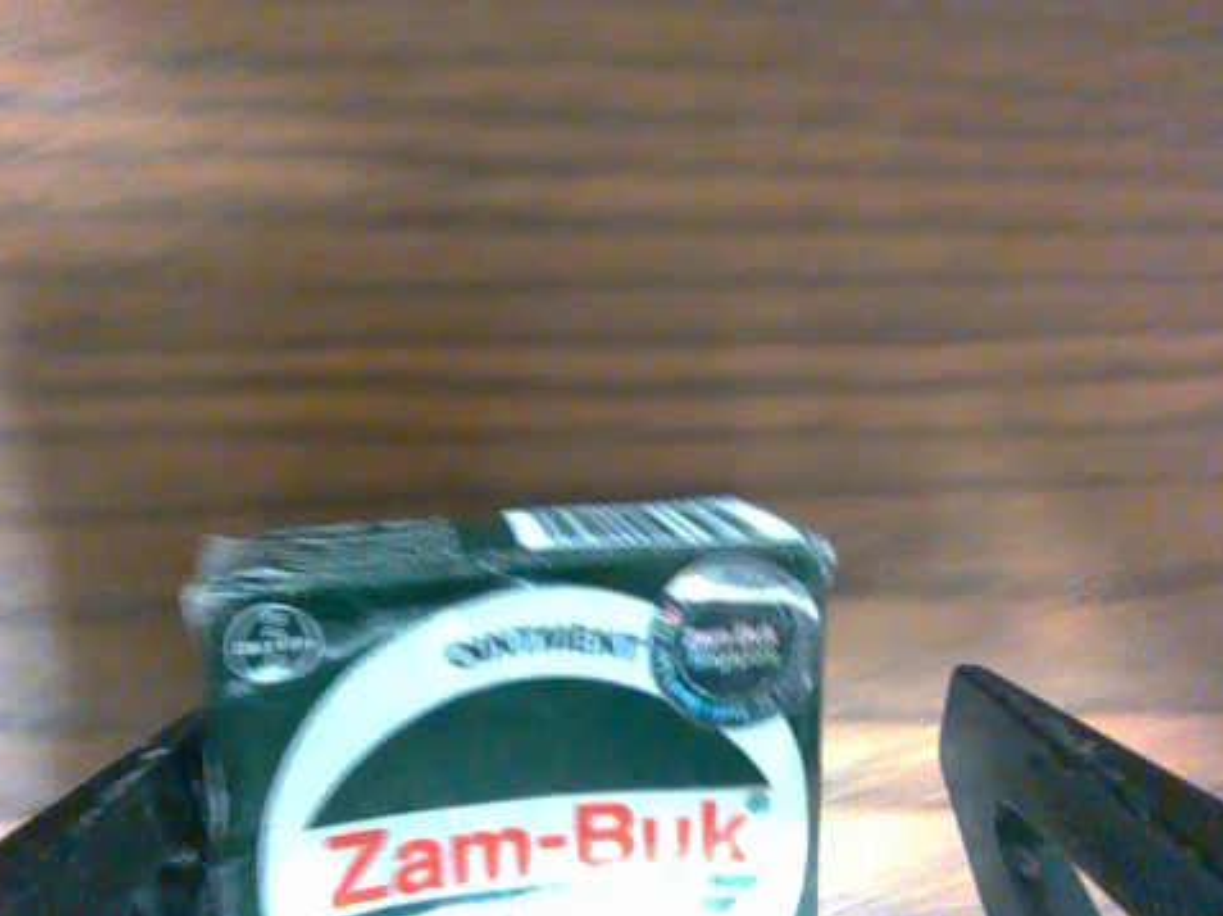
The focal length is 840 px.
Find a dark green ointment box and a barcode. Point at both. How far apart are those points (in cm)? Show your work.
Dark green ointment box: pixel (516, 714), depth ~ 8.1 cm
Barcode: pixel (706, 522), depth ~ 9.3 cm
Gap across the image ~ 2.7 cm
Depth gap = 9.3 - 8.1 = 1.2 cm
Straight-line distance = sqrt(gap across the image**2 + depth gap**2) = sqrt(2.7**2 + 1.2**2) = 3.0 cm
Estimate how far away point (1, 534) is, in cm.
9.3
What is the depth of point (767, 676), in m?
0.084
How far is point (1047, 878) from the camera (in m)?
0.069
